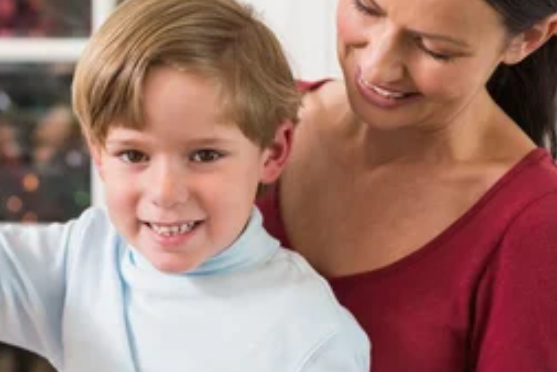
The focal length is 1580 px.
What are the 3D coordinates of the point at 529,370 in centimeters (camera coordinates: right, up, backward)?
(21, -15, -131)

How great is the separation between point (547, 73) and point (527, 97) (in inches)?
1.2

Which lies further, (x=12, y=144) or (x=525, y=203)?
(x=12, y=144)

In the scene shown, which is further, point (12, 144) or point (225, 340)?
point (12, 144)

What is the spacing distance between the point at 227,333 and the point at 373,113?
0.89 ft

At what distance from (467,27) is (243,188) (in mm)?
244

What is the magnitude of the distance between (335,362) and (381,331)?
201 millimetres

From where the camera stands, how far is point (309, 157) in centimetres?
159

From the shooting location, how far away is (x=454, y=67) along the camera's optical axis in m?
1.34

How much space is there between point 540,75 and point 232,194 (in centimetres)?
47

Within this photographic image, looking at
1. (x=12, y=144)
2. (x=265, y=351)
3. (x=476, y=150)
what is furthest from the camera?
(x=12, y=144)

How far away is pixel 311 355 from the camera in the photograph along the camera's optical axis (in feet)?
3.91

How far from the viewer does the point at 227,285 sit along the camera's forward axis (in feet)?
4.13

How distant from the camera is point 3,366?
3350 millimetres

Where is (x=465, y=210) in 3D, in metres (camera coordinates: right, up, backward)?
(0.17, -0.02, -1.44)

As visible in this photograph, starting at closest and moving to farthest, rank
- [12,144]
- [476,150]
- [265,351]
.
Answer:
[265,351] < [476,150] < [12,144]

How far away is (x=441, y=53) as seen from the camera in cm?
134

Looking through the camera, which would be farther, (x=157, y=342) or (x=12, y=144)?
(x=12, y=144)

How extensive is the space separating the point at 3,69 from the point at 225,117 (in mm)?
2100

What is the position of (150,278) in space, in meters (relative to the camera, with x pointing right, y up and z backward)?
(-0.10, -0.07, -1.27)

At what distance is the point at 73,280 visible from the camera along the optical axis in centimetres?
132

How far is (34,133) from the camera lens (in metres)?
3.26

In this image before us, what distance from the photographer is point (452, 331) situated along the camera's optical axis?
1384mm
